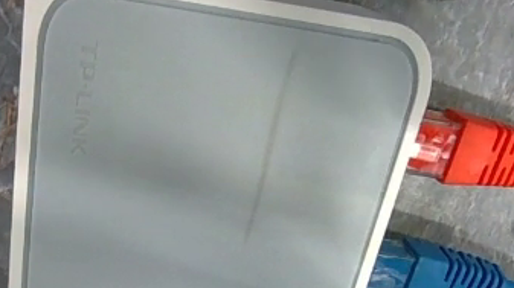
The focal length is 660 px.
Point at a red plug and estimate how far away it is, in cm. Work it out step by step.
Position in the image: (482, 153)
Edges: (476, 185), (494, 122)
Size in the image = √((494 − 476)² + (185 − 122)²) = 66 px
Real size ≈ 1.2 cm
Depth = focal length × real size ÷ size in the image = 660 × 1.2 ÷ 66 = 12.0 cm
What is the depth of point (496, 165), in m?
0.130
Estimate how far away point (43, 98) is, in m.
0.109
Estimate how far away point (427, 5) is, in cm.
12.8
